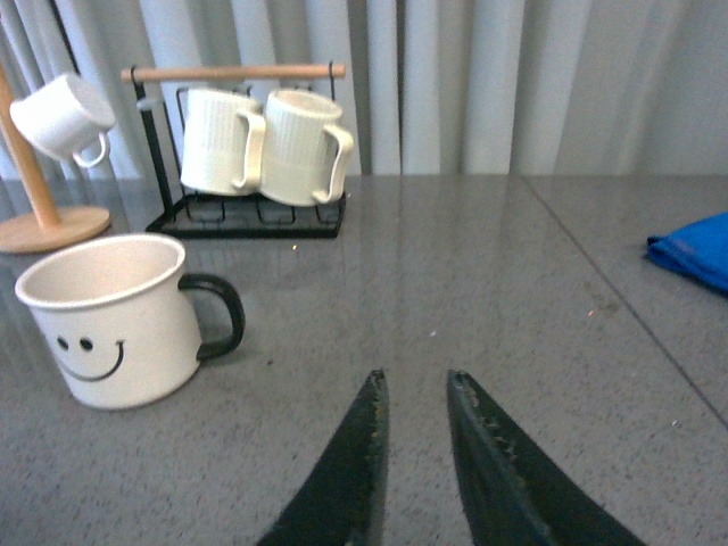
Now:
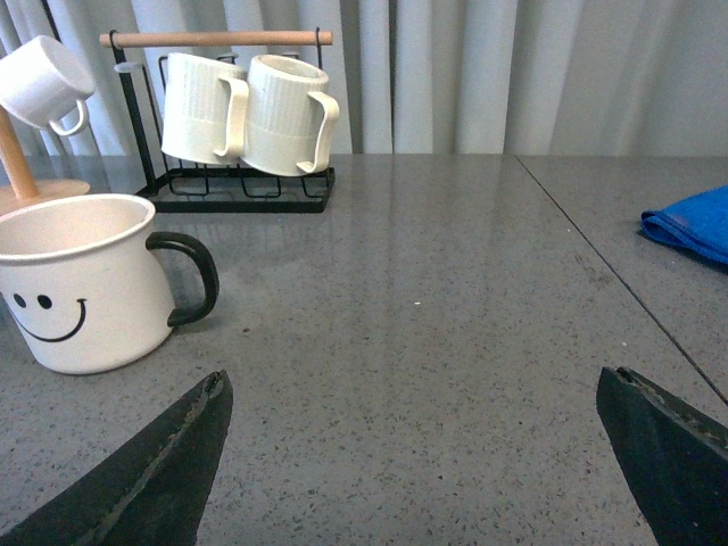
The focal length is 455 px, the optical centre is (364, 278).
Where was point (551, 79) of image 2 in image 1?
[555, 101]
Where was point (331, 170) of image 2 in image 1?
[344, 196]
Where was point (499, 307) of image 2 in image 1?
[512, 337]
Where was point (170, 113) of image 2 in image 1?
[189, 147]
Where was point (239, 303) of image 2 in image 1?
[261, 334]
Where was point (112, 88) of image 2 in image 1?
[128, 117]
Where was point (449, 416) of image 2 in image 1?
hidden
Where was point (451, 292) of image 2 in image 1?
[464, 322]
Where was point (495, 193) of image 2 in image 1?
[503, 217]
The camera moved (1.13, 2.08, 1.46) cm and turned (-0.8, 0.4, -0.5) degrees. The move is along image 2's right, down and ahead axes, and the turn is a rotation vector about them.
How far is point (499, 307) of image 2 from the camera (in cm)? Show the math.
In image 1: (512, 337)
Lens distortion: small
With the camera's turn undone = (512, 337) rotated by (0.8, -0.4, 0.5) degrees = (508, 332)
Shift in y = 332 - 307 = 25 px
Pixels from centre = 332 - 278 = 54 px
Depth = (focal length * move down - pixels from centre * move ahead) / shift = (455 * 2.08 - 54 * 1.46) / 25 = (946.4 - 78.84) / 25 = 867.56 / 25 = 34.7 cm
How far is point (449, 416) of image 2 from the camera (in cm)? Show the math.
In image 1: hidden, so can't triangulate
Depth ≈ 25.0 cm
